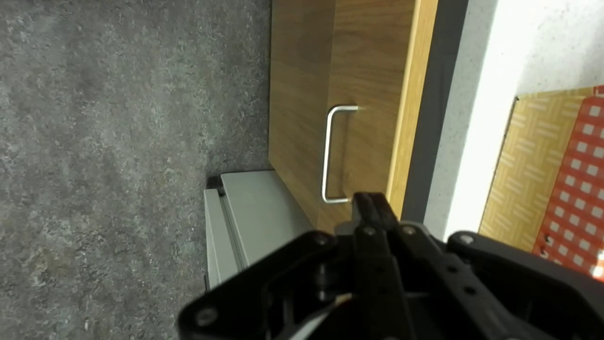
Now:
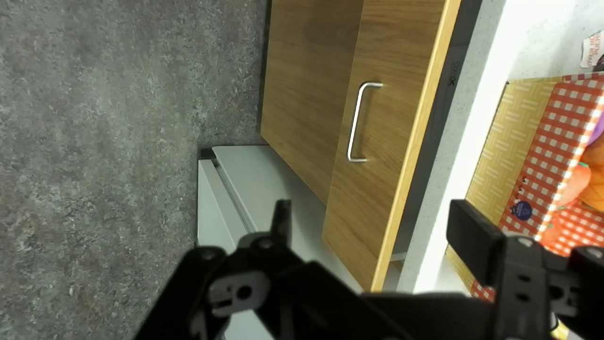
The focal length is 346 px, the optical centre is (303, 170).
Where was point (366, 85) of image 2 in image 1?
[336, 109]
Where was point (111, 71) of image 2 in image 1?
[114, 103]
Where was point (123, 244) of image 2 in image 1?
[136, 277]
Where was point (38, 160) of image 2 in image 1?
[47, 195]
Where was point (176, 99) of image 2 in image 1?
[181, 127]
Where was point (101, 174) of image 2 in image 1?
[109, 206]
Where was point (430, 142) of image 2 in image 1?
[420, 179]
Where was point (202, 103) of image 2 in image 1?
[208, 129]
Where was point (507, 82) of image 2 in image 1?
[516, 97]
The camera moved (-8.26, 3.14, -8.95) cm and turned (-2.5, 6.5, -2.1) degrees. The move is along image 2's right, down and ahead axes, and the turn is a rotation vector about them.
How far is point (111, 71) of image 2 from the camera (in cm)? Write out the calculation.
Match in image 1: (114, 103)
Lens distortion: small
With the camera's turn undone = (114, 103) rotated by (2.5, -6.5, 2.1) degrees = (60, 73)
Disparity in x = 60 - 111 = -51 px
Pixels from centre = 60 - 303 = -243 px
Depth = (focal length * move right - pixels from centre * move ahead) / disparity = (346 * (-8.26) - (-243) * (-8.95)) / (-51) = (-2857.96 - 2174.85) / (-51) = -5032.81 / (-51) = 98.7 cm
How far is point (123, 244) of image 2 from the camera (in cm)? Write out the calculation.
Match in image 1: (136, 277)
Lens distortion: small
With the camera's turn undone = (136, 277) rotated by (2.5, -6.5, 2.1) degrees = (83, 260)
Disparity in x = 83 - 123 = -40 px
Pixels from centre = 83 - 303 = -220 px
Depth = (focal length * move right - pixels from centre * move ahead) / disparity = (346 * (-8.26) - (-220) * (-8.95)) / (-40) = (-2857.96 - 1969) / (-40) = -4826.96 / (-40) = 120.7 cm
